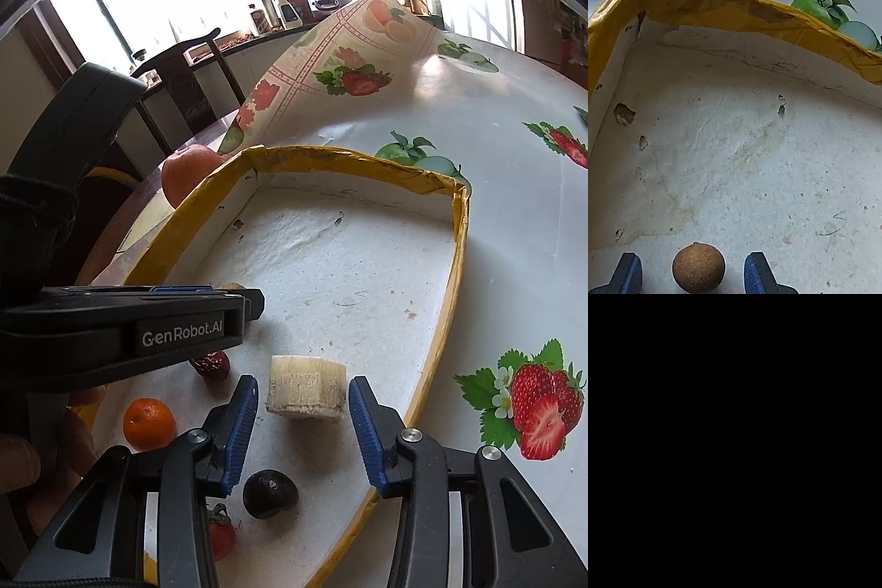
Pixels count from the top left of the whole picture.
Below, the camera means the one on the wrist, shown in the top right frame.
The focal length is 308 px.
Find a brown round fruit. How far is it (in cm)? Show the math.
Location: (697, 267)
Endpoints: (675, 281), (722, 256)
Span in pixels = √((722 − 675)² + (281 − 256)²) = 53 px
True span ≈ 2.1 cm
Depth = focal length × true span / span in pixels = 308 × 2.1 / 53 = 12.2 cm
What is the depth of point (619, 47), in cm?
13.8
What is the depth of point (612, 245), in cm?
13.0
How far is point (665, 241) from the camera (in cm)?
13.5
